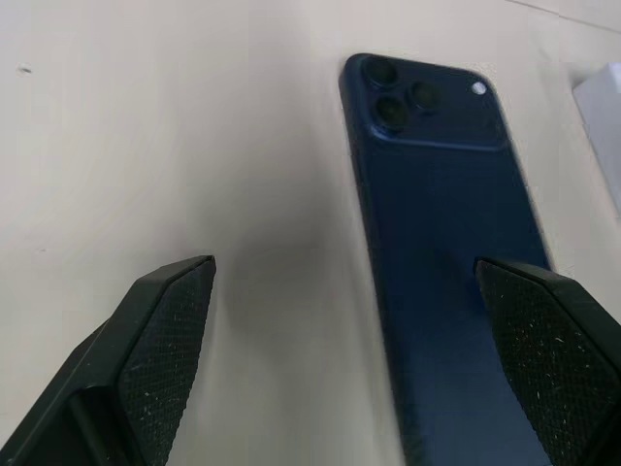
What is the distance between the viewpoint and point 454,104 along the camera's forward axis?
15.2 centimetres

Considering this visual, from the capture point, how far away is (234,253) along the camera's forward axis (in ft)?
0.363

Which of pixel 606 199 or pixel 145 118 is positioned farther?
pixel 606 199

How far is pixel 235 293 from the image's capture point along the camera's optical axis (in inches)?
4.21

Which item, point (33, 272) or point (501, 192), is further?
point (501, 192)

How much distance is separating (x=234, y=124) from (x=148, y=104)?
27mm

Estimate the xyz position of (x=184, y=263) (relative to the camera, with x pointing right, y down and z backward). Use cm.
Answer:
(-2.9, 0.7, -8.9)

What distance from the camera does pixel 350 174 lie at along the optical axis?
0.438ft

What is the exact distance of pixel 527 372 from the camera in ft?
0.251

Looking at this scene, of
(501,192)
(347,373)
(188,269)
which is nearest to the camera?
(188,269)

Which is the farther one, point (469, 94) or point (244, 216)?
point (469, 94)

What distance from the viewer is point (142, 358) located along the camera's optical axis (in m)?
0.062

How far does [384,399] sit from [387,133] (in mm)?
88

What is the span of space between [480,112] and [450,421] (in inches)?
4.65

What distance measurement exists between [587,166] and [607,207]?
22 millimetres

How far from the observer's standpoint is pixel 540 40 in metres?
0.207

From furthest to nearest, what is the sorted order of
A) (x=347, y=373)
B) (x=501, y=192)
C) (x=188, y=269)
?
(x=501, y=192) → (x=347, y=373) → (x=188, y=269)

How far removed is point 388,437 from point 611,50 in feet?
0.855

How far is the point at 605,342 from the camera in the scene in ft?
0.196

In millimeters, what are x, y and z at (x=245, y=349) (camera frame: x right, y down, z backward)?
(-18, 31, -103)

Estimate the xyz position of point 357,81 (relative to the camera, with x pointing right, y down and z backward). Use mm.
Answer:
(17, -56, -139)

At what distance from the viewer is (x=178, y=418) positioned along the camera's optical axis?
0.246 feet

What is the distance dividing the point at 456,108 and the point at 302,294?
9.8 cm
